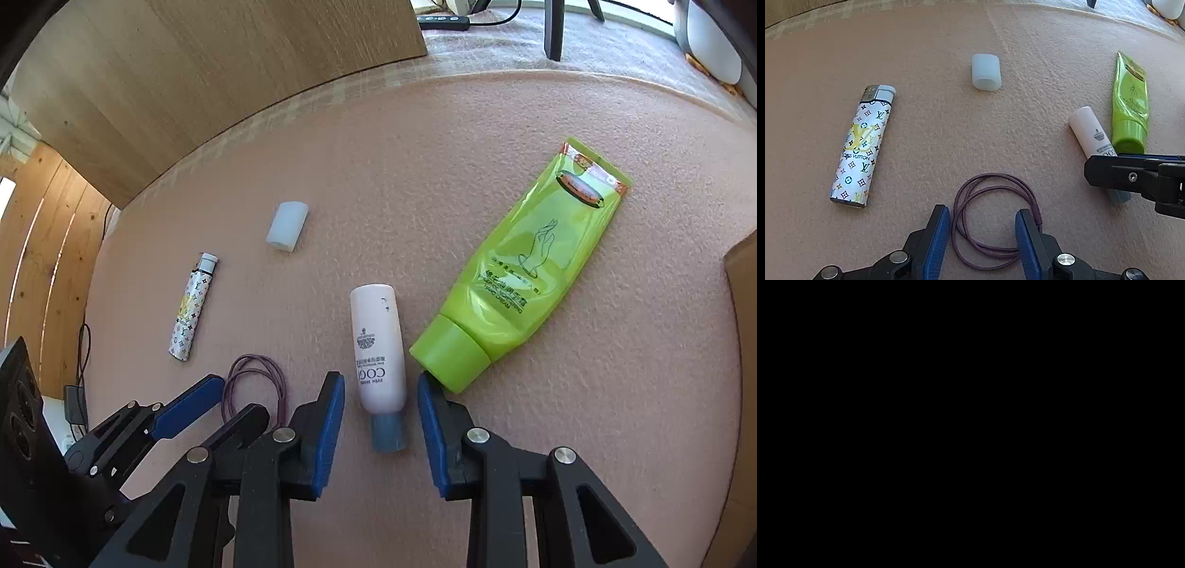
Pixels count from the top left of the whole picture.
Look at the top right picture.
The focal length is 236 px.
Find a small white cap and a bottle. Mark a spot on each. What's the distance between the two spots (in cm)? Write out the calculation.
Small white cap: pixel (985, 73), depth ≈ 16.3 cm
Bottle: pixel (1089, 129), depth ≈ 15.4 cm
Gap in the image plane ≈ 8.4 cm
Depth gap = 16.3 - 15.4 = 0.9 cm
Total distance = sqrt(gap in the image plane^2 + depth gap^2) = sqrt(8.4^2 + 0.9^2) = 8.4 cm
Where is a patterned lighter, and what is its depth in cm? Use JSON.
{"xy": [862, 147], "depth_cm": 12.5}
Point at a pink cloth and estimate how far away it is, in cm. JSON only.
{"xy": [943, 44], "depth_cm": 18.8}
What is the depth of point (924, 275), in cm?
7.0
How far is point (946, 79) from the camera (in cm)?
17.0
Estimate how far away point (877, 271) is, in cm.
6.6
